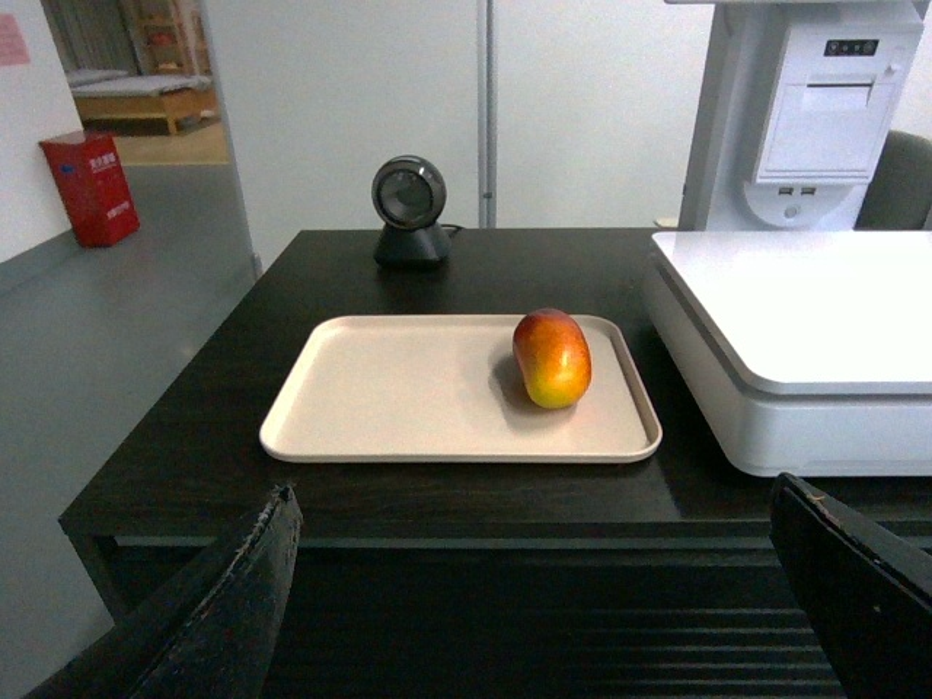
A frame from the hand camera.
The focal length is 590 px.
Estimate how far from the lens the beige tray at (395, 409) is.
19.0 inches

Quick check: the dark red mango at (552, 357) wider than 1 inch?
yes

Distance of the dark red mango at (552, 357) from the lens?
18.0 inches

